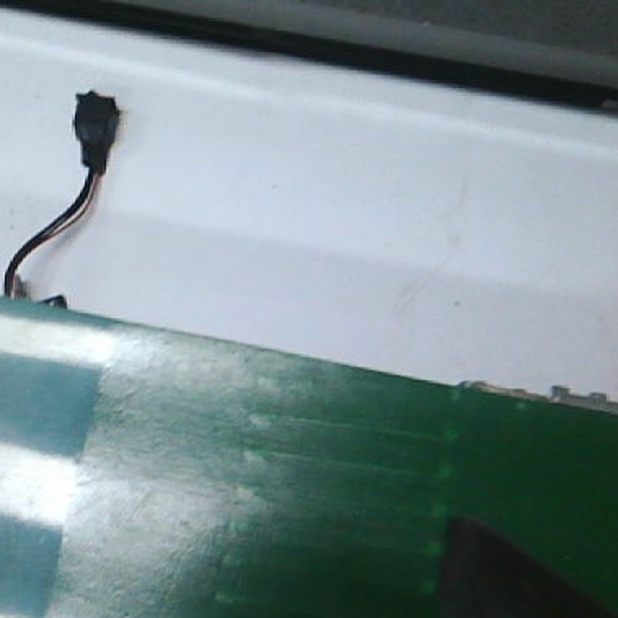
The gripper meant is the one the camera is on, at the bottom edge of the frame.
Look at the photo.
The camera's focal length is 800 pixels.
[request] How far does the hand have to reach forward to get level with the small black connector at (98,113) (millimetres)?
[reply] 321
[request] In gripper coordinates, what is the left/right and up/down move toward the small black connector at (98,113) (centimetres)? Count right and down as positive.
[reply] (-5.3, -5.2)
